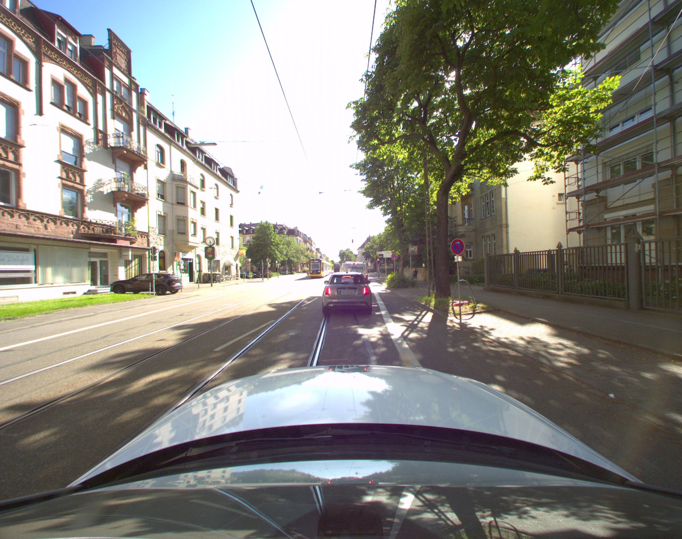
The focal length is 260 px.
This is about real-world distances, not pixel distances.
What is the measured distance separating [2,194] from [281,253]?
53.3 meters

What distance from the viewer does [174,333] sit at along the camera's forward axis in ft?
21.5

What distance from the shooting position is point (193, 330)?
22.1 feet

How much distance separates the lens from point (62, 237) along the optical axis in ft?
53.1

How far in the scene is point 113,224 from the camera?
19693mm

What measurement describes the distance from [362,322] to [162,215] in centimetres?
2674

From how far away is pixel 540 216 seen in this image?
73.6ft

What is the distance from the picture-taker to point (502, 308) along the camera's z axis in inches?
340

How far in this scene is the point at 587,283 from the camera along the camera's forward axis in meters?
9.22

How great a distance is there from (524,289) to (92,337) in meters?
15.7

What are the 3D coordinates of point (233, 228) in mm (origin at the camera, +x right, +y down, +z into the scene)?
(-18603, -6519, 42206)

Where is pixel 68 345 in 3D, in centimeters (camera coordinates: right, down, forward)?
(-621, 172, 572)

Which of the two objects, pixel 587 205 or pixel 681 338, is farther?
pixel 587 205

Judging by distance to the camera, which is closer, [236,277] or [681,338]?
[681,338]

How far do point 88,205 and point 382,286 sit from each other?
2311cm

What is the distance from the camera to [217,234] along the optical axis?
3716 cm

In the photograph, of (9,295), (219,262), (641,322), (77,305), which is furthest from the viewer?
(219,262)

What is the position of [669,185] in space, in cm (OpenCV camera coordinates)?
(1406, -353, 1108)

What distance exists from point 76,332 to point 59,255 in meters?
14.0

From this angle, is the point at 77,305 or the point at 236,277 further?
the point at 236,277

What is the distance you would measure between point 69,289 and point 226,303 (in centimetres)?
1256

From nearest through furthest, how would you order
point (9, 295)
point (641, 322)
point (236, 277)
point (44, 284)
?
point (641, 322)
point (9, 295)
point (44, 284)
point (236, 277)

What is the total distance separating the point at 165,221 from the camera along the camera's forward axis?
84.6ft
